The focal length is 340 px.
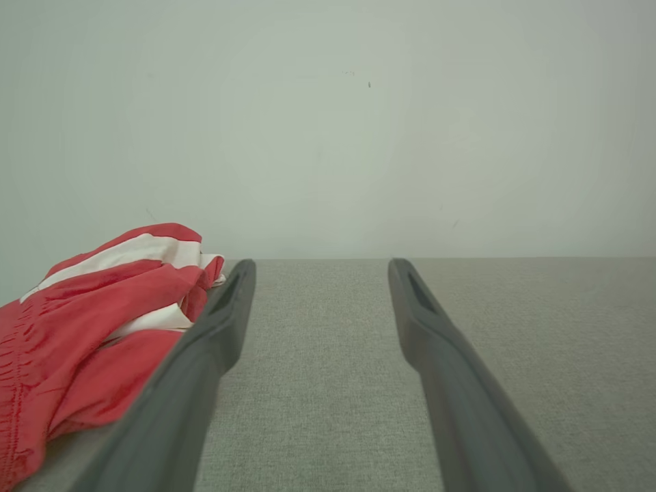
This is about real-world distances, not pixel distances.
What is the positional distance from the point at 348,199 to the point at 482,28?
13.63 inches

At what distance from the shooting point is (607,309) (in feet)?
1.175

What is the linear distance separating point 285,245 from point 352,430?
0.457m

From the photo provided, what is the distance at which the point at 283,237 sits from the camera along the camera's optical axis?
647mm

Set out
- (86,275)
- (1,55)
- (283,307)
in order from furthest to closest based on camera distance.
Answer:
(1,55) > (283,307) > (86,275)

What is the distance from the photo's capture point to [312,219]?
0.636m

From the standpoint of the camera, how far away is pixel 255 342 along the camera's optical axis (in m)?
0.305

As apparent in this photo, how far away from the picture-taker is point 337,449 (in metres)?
0.213

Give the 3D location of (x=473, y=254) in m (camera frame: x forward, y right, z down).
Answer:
(0.675, 0.294, 0.018)

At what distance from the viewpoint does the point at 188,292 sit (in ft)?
1.050

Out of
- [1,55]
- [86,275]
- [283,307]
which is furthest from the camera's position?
[1,55]

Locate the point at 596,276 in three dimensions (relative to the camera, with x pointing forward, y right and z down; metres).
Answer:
(0.439, 0.360, 0.041)

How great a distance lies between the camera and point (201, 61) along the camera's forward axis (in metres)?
0.539

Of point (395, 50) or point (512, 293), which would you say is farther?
point (395, 50)

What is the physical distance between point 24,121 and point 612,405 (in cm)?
88.2

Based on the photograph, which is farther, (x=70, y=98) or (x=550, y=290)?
(x=70, y=98)

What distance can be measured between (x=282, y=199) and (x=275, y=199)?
1.3 centimetres

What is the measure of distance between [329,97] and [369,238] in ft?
0.863

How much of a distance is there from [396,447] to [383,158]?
0.488m

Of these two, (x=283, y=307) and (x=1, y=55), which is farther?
(x=1, y=55)

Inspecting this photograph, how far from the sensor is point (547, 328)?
0.325m

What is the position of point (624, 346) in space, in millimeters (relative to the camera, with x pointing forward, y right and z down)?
(302, 278, 94)

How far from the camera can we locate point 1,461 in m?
0.169
